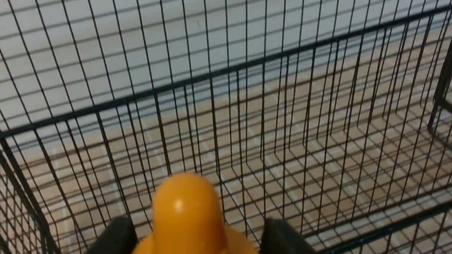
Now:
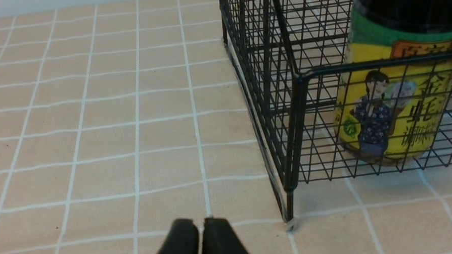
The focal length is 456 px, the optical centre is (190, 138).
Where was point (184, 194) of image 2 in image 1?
out of view
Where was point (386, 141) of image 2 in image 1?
out of view
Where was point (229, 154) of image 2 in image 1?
out of view
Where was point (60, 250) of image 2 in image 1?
out of view
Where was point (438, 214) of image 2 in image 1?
out of view
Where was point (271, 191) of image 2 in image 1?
out of view
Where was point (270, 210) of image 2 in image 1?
out of view
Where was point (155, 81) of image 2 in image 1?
out of view
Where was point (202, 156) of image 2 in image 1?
out of view
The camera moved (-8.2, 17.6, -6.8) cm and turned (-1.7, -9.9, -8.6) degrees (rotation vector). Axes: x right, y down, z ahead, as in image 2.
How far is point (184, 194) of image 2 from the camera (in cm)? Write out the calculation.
In image 1: out of view, so can't triangulate
Estimated depth ≈ 33.0 cm
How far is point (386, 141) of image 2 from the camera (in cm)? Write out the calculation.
In image 1: out of view, so can't triangulate
Estimated depth ≈ 29.1 cm
